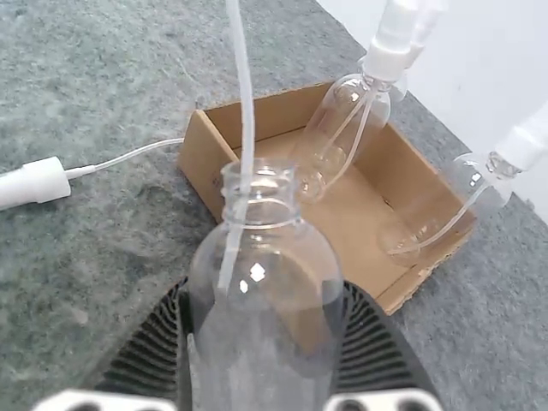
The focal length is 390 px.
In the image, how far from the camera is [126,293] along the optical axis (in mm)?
204

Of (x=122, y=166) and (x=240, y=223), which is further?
(x=122, y=166)

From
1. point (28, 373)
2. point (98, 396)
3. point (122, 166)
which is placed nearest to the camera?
point (98, 396)

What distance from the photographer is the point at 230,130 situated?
0.293m

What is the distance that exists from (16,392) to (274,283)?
0.144m

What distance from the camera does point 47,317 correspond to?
186 millimetres

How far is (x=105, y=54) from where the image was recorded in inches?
11.67

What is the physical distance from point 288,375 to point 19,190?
181 millimetres

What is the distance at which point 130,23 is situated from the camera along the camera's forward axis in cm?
32.4

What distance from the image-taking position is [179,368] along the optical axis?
3.60 inches

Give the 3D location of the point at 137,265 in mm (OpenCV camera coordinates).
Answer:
(-80, 32, 214)

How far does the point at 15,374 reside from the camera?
170 millimetres

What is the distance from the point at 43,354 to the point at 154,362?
125mm

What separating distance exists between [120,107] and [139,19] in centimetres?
10.6

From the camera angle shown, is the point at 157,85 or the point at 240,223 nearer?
the point at 240,223

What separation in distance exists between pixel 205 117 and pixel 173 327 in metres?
0.169

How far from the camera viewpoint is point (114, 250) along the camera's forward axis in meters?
0.213

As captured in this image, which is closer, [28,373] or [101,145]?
[28,373]

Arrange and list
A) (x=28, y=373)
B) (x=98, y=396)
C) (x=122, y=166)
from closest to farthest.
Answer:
(x=98, y=396)
(x=28, y=373)
(x=122, y=166)

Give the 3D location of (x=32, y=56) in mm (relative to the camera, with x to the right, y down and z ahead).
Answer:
(-174, -104, 269)

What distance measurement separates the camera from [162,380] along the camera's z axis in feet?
0.283

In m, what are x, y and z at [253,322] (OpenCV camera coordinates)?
(-0.008, 0.031, 0.103)
